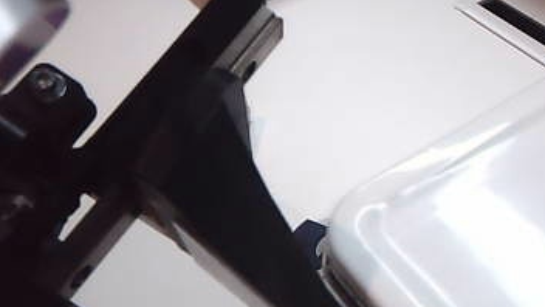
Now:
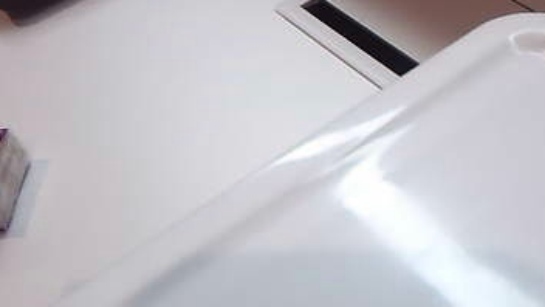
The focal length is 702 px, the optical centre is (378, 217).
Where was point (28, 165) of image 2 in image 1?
[249, 120]
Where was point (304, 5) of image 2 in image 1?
[480, 2]
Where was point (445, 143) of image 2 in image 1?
out of view
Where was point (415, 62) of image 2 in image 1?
out of view
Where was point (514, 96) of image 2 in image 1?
out of view
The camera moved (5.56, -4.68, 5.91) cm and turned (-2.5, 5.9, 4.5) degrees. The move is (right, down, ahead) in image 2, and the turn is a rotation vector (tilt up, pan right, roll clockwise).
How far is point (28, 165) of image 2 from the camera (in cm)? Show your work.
Same point in image 1: (249, 120)
Lens distortion: small
Corrected for the turn = (249, 120) rotated by (2.5, -5.9, -4.5) degrees = (163, 99)
Shift in x = 163 − 28 = 135 px
Pixels from centre = 163 − 378 = -215 px
Depth = (focal length × move right − pixels from centre × move ahead) / shift = (702 × 5.56 − (-215) × 5.91) / 135 = (3903.12 − (-1270.65)) / 135 = 5173.77 / 135 = 38.3 cm
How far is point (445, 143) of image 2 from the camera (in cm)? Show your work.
Same point in image 1: out of view, so can't triangulate
Depth by eye ≈ 14.9 cm
